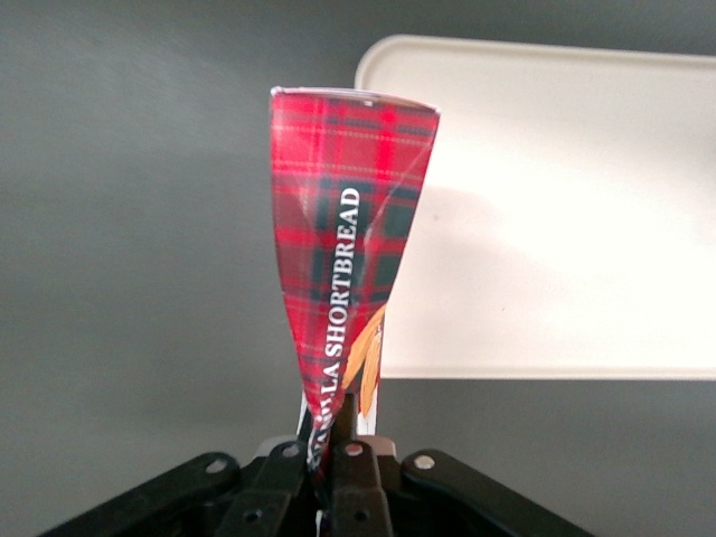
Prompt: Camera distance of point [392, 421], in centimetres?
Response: ~38.2 cm

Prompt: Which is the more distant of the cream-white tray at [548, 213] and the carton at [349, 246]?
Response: the cream-white tray

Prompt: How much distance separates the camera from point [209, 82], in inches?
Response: ~12.3 in

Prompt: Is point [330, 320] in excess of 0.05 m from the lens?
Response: yes

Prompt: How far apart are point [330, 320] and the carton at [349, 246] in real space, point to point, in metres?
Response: ~0.019 m

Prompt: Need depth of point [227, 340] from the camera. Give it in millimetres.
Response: ~355 mm

